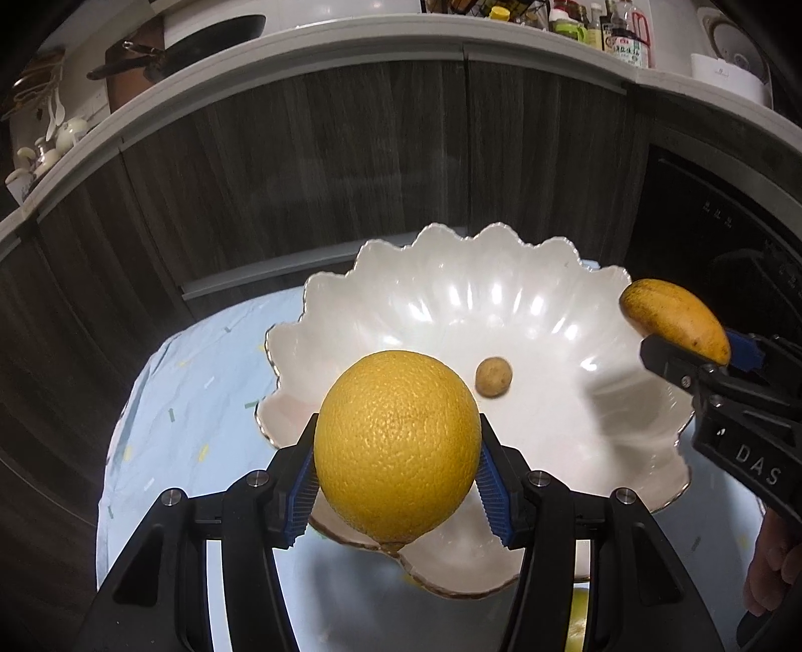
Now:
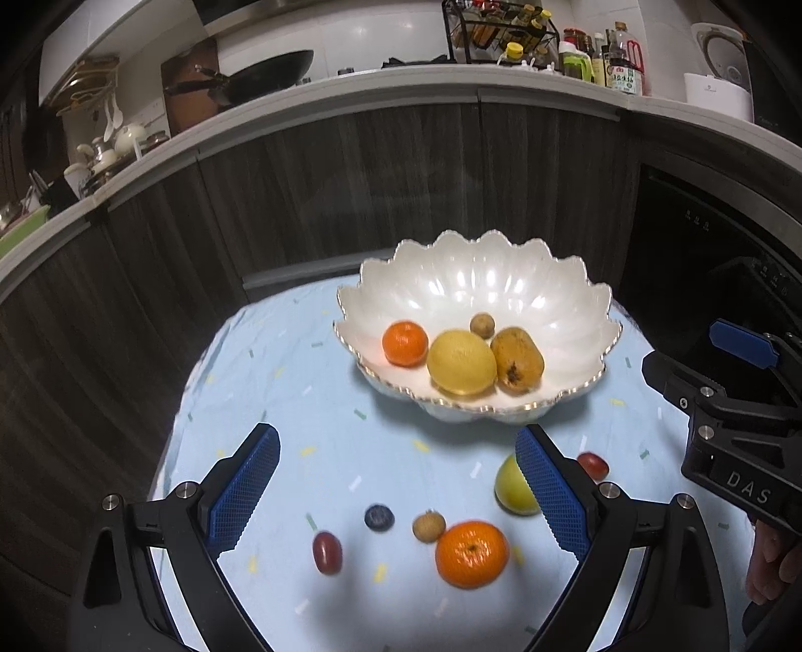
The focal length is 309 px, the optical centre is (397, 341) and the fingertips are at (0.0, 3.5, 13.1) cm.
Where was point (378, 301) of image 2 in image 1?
[332, 337]
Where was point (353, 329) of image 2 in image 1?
[286, 401]
